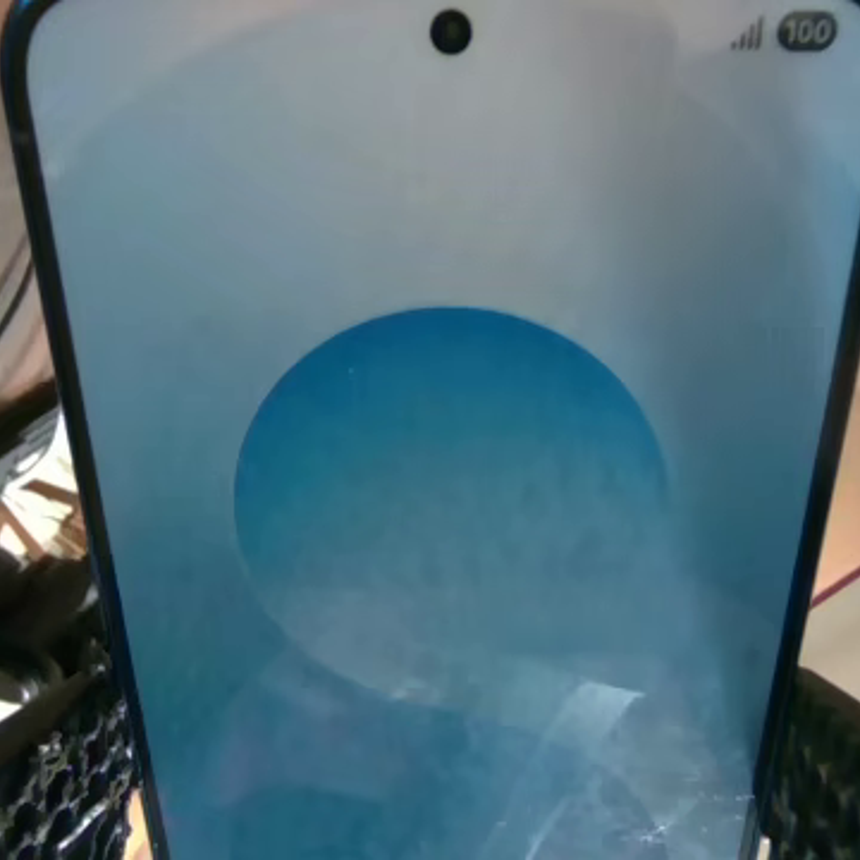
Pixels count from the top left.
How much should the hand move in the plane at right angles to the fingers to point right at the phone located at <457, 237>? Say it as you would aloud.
right by zero inches and up by two inches

